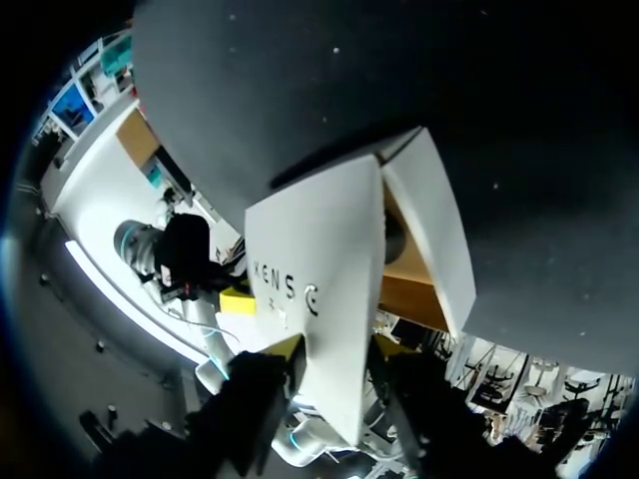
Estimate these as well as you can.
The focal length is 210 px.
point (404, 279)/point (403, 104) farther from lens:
Point (404, 279).
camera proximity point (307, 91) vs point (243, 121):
Point (307, 91).
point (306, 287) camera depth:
12.5 centimeters.
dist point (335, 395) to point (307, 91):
18.8 centimeters.
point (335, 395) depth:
11.4 centimeters.
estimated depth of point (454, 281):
10.6 centimeters.
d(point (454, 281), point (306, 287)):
8.9 centimeters.
